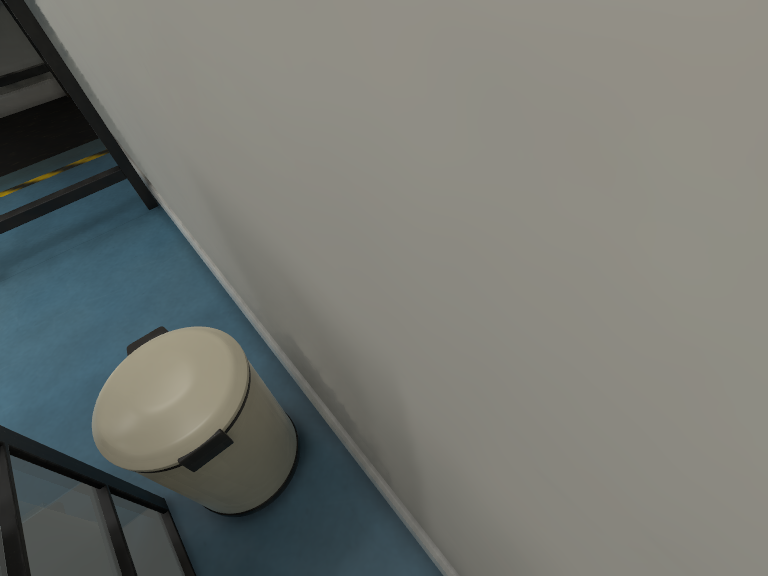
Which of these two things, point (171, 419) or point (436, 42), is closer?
point (436, 42)

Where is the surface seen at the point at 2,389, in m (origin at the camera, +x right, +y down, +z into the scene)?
(-1.060, 0.282, 1.104)

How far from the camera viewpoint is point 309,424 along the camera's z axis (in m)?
0.964

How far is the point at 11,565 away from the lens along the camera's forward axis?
43.6 centimetres

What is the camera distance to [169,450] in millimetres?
576

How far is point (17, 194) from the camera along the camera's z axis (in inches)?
68.34

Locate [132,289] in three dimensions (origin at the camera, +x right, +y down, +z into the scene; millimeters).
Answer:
(-827, 5, 1307)

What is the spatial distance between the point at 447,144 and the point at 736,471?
0.366 feet

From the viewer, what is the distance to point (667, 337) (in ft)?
0.302

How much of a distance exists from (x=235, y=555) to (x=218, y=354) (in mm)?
452

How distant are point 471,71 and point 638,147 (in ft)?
0.137

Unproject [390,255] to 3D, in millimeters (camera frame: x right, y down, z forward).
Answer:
(3, -15, 186)

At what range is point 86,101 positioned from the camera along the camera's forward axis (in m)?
1.261

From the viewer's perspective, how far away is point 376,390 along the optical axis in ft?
1.234

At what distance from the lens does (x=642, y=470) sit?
12.6cm

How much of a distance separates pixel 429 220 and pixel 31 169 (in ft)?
8.057

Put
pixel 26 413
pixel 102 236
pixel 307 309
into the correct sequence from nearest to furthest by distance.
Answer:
pixel 307 309 < pixel 26 413 < pixel 102 236

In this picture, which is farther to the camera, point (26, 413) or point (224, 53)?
point (26, 413)

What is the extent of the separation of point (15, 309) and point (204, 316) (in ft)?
2.171

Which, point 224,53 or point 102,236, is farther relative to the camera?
point 102,236

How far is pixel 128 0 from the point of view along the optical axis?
30.3 centimetres

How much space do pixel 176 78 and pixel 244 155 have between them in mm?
103

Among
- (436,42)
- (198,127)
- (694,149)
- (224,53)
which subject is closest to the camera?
(694,149)
